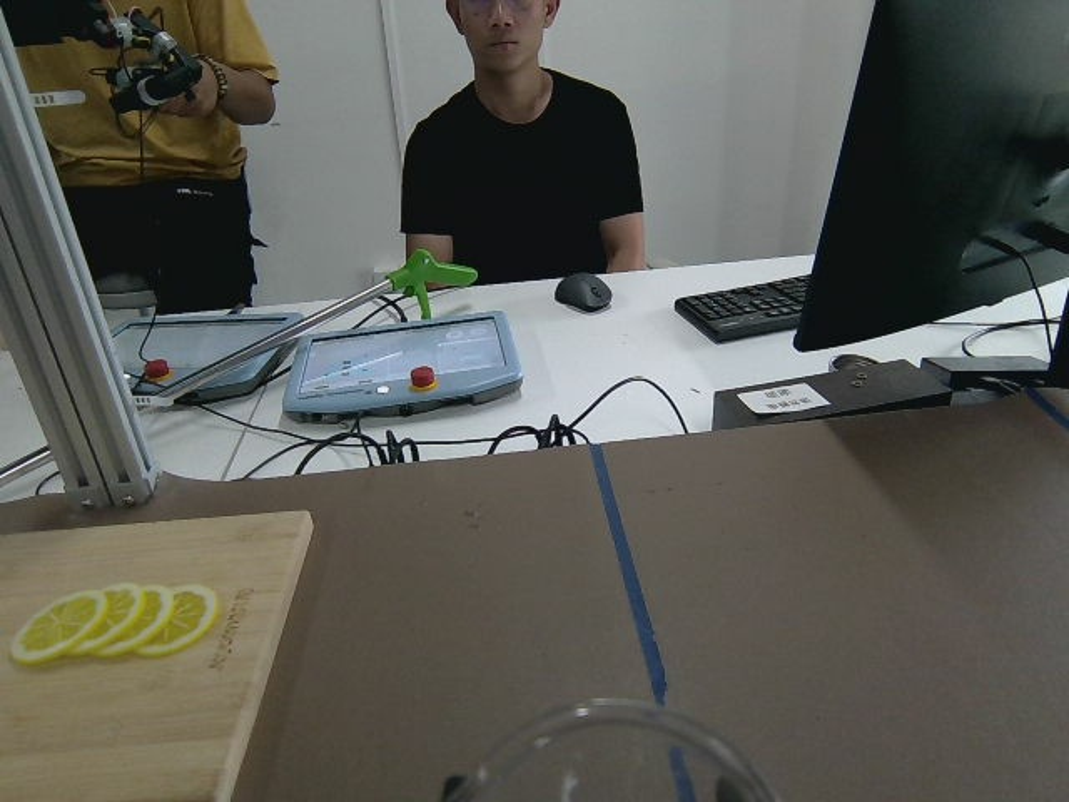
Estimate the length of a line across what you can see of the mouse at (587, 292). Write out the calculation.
Actual span ≈ 8.9 cm
Edges: (555, 292), (610, 292)
Span in pixels = 610 − 555 = 55 px
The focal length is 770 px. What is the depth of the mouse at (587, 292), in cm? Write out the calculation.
Depth = focal length × actual span / span in pixels = 770 × 8.9 / 55 = 124.6 cm
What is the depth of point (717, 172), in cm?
253.4
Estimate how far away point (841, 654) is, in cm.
46.3
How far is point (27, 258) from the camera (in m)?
0.53
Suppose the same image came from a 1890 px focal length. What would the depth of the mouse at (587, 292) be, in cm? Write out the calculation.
Depth = focal length × actual span / span in pixels = 1890 × 8.9 / 55 = 305.8 cm
